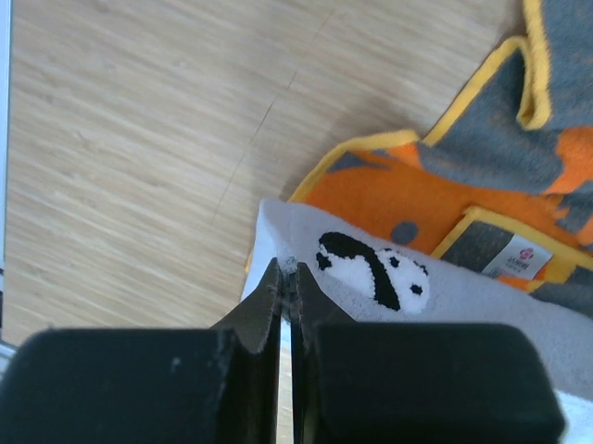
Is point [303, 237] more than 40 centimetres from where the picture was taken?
Nope
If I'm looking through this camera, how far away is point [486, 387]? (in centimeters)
3.1 centimetres
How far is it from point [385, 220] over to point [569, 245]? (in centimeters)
12.2 centimetres
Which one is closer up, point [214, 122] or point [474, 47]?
Point [474, 47]
